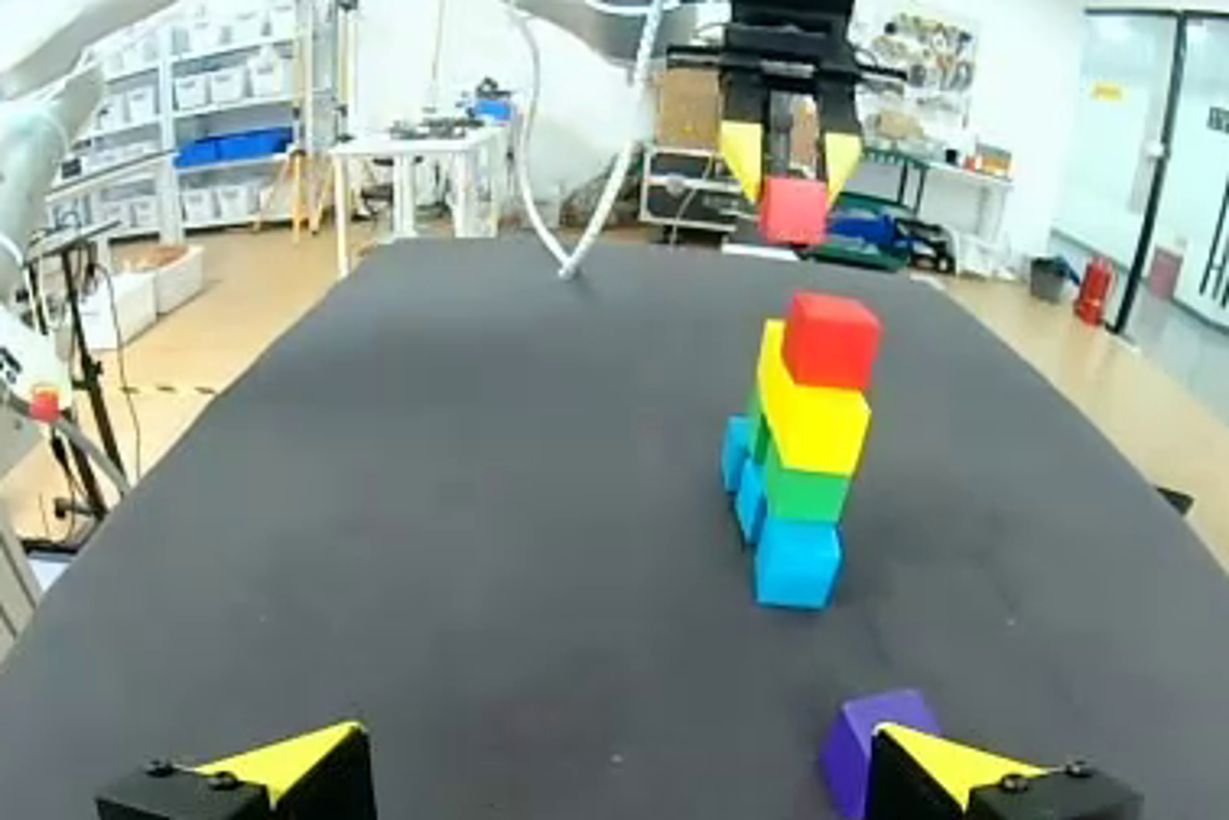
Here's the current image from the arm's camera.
What's the grasp width for the blue cube seen at (801, 551) (centimeters)? 3.6 centimeters
Checking: how far is the yellow cube seen at (814, 421) from my camera right now (centimeters)? 26.0 centimeters
